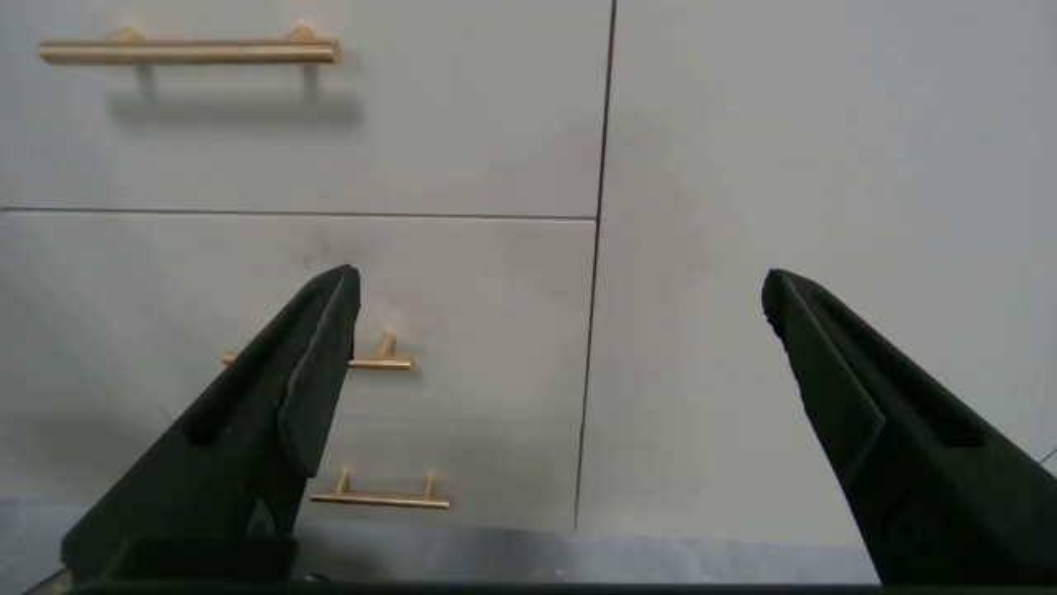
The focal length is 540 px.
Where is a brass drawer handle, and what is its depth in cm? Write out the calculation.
Pixel: (126, 48)
Opposite edges: (38, 47), (337, 44)
Span in the image = sqrt((337 - 38)**2 + (47 - 44)**2) = 299 px
Real span ~ 13.4 cm
Distance = focal length * real span / span in the image = 540 * 13.4 / 299 = 24.2 cm
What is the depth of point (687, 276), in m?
0.36
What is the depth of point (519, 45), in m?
0.26
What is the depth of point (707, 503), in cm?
62.0
